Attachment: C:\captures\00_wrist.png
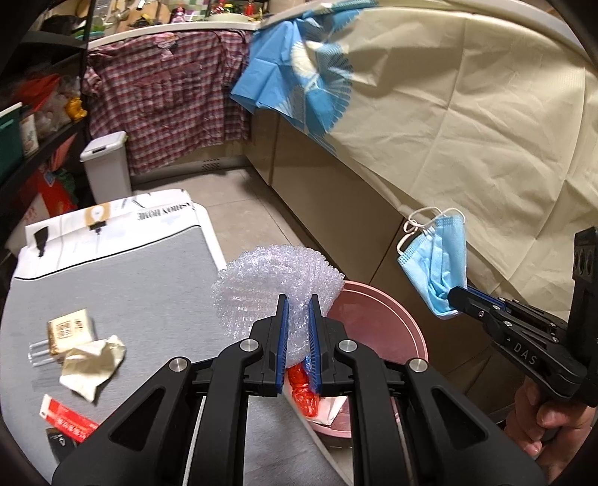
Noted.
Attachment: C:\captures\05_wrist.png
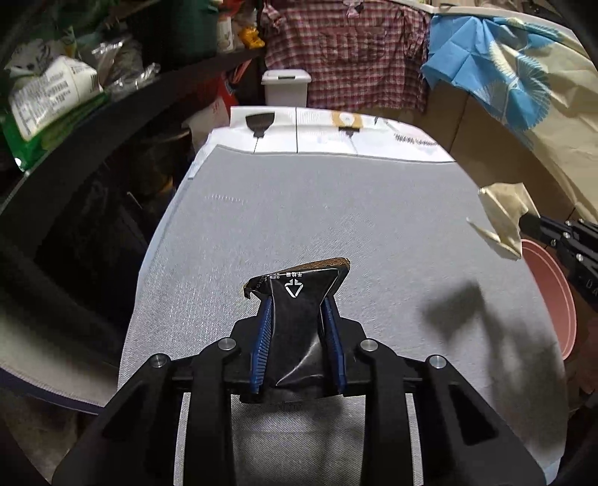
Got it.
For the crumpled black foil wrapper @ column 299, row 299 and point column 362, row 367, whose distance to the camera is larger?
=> the crumpled black foil wrapper @ column 299, row 299
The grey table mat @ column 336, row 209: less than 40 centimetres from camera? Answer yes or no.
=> yes
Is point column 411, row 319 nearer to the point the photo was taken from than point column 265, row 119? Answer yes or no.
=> yes
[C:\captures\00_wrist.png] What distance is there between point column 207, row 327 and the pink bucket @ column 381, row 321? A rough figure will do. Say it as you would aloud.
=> twenty-nine centimetres
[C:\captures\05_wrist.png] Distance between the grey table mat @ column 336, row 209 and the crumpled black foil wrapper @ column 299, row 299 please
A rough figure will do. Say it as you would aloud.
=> sixteen centimetres
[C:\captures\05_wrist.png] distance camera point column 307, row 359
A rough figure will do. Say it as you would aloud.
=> ten centimetres
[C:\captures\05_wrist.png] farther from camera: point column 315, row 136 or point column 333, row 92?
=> point column 333, row 92
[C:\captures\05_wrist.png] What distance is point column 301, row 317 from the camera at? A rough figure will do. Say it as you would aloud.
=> eleven centimetres
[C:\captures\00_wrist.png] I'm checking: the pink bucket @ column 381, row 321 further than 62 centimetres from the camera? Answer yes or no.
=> no
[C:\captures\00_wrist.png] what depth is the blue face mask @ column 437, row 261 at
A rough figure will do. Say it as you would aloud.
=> eighteen centimetres
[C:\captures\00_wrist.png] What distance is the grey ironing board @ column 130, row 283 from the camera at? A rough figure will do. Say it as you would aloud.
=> twenty-six centimetres
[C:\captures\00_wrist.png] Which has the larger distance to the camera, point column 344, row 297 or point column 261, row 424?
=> point column 344, row 297
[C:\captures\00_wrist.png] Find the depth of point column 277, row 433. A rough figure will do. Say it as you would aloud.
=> sixteen centimetres
